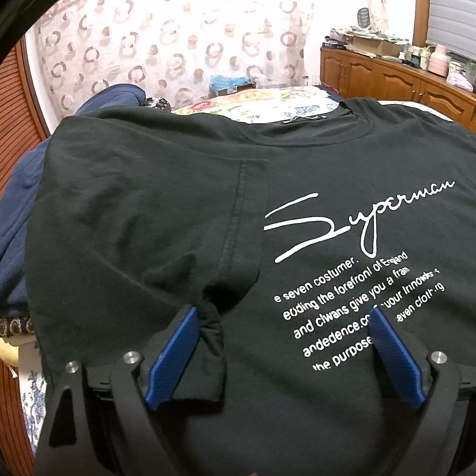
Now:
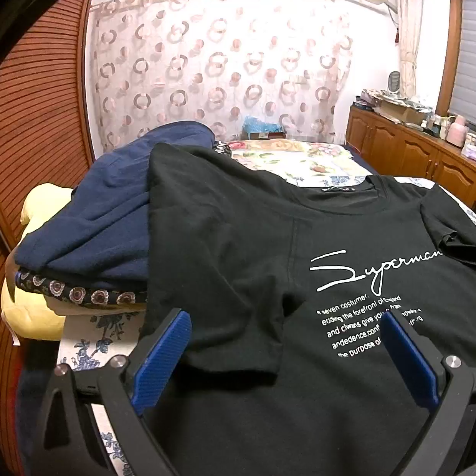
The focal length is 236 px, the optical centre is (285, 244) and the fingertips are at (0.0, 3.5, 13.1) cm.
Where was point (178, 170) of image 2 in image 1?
[77, 142]
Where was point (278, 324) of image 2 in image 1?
[211, 331]
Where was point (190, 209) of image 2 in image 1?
[78, 187]
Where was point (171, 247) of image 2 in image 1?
[43, 251]
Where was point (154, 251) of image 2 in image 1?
[27, 262]
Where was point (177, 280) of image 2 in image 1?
[56, 296]
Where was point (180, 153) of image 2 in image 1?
[84, 122]
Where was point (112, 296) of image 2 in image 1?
[23, 324]
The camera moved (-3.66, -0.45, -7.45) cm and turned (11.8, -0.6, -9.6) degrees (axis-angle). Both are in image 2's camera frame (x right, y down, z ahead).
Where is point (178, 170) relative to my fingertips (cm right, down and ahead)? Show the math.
Same point in image 1: (77, 142)
Lens distortion: too large to triangulate
Estimated depth ≈ 20.4 cm
Right of the camera ≈ -10.3 cm
Down from the camera ≈ -7.1 cm
From the fingertips = (right, down, depth) - fingertips = (-10.3, -7.1, 20.4) - (0.0, 3.5, 13.1) = (-10.3, -10.6, 7.3) cm
Between the fingers? no
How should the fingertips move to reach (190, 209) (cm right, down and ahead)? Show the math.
Same point in image 1: (78, 187)
Lens distortion: too large to triangulate
Estimated depth ≈ 18.0 cm
Right of the camera ≈ -7.7 cm
Down from the camera ≈ -2.8 cm
From the fingertips = (right, down, depth) - fingertips = (-7.7, -2.8, 18.0) - (0.0, 3.5, 13.1) = (-7.7, -6.3, 4.9) cm
Between the fingers? no
